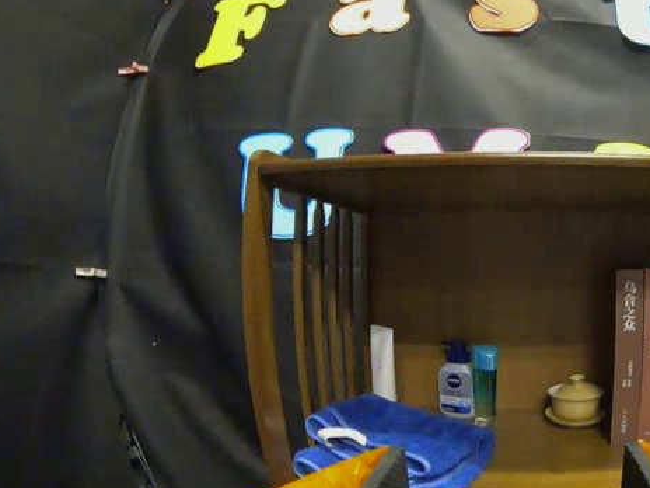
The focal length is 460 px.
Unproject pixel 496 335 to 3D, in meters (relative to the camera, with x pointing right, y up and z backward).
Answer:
(0.264, -0.168, -0.673)

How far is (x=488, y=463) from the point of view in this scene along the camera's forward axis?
0.471m

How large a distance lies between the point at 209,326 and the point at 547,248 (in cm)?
93.4

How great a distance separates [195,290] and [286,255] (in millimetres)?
377

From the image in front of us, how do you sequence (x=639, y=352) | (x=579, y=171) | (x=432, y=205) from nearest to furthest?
(x=579, y=171) → (x=639, y=352) → (x=432, y=205)

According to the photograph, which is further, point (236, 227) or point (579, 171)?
point (236, 227)

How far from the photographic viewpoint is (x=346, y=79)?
116.7cm

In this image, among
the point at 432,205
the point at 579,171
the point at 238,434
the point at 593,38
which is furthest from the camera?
the point at 238,434

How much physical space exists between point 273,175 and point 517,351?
0.483 meters

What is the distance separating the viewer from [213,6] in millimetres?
1373

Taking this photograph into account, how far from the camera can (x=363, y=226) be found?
0.751m

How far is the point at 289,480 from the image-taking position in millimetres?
441

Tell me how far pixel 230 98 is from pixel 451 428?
116.6 cm

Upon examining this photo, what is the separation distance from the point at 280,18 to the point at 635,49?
103.2cm

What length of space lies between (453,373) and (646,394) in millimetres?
292

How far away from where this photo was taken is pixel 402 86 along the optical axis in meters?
1.109

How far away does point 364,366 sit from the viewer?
2.271ft

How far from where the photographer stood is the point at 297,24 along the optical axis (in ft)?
4.080

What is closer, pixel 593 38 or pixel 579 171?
pixel 579 171

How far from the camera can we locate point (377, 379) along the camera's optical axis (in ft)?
2.184

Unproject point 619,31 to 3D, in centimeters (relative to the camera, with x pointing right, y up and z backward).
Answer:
(71.1, 68.6, -92.2)

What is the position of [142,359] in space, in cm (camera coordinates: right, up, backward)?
(-60.5, -37.6, -131.6)
